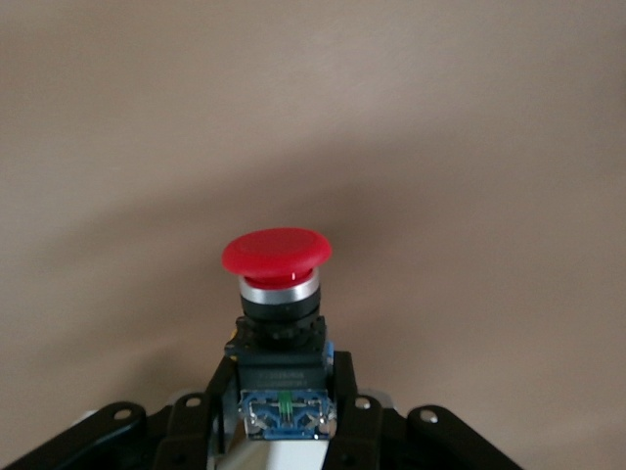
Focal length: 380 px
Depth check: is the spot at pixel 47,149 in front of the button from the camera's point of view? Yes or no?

no

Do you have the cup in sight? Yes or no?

no

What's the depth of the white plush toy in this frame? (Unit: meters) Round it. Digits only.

white plush toy not visible

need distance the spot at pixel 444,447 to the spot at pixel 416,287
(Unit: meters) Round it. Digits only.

0.33

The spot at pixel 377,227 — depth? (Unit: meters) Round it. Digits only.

0.40

